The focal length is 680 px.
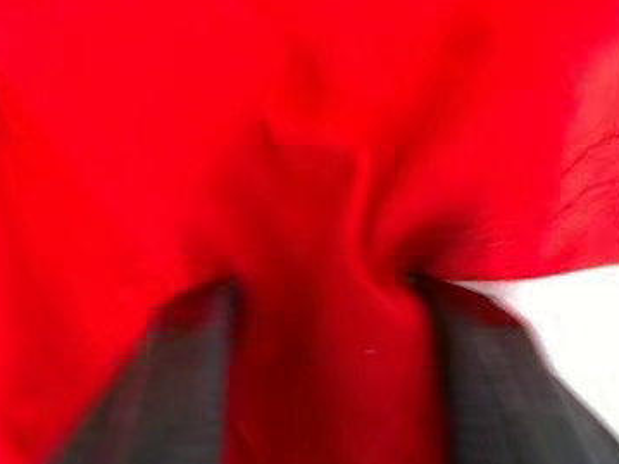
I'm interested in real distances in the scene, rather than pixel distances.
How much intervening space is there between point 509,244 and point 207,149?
1.65 inches

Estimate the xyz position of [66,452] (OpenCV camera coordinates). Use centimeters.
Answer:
(-2.4, 2.2, 6.6)

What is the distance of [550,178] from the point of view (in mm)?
83

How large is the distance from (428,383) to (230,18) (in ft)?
0.18

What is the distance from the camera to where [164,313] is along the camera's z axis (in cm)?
8.2

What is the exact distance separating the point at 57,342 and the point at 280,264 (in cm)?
4.0

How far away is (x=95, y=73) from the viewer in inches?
3.85

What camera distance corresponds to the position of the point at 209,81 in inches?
3.68

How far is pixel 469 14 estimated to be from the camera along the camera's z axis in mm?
84

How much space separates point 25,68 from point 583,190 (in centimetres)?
8.2

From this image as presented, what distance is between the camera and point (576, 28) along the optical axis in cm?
8.3

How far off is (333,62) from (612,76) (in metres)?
0.04

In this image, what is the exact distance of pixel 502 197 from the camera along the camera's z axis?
0.08 metres

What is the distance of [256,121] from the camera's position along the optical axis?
0.09 m

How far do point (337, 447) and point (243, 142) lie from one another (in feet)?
0.14

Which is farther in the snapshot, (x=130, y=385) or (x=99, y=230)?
(x=99, y=230)

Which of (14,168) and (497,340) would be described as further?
(14,168)

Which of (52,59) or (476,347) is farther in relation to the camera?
(52,59)

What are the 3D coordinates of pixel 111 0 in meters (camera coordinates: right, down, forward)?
(-0.030, -0.034, 0.099)

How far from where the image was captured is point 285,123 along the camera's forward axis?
0.09 metres

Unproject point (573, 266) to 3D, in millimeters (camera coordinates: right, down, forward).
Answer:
(34, 4, 88)
